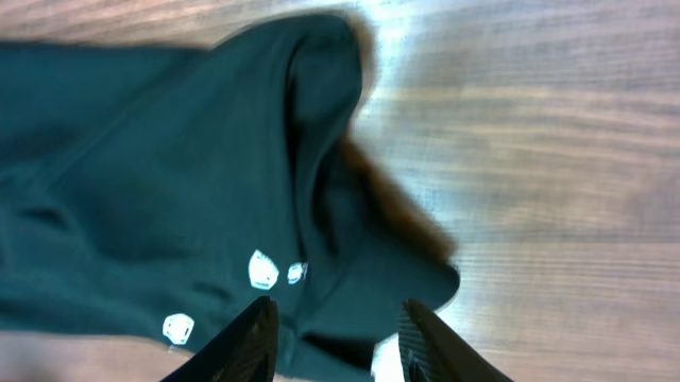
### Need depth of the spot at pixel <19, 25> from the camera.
Roughly 19.6 cm.

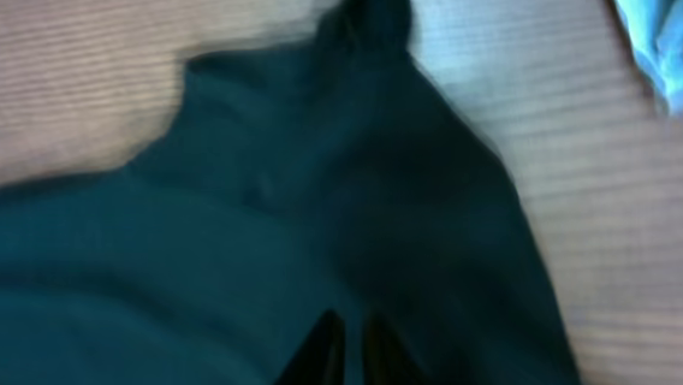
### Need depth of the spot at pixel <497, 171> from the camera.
Roughly 18.0 cm.

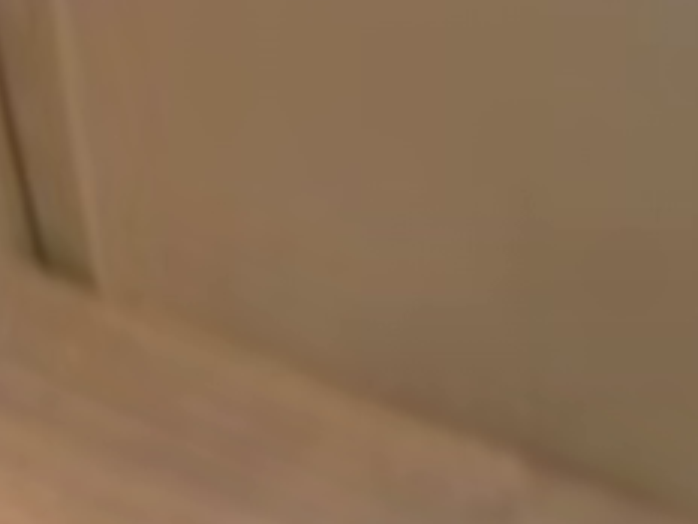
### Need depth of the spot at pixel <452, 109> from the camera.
Roughly 61.3 cm.

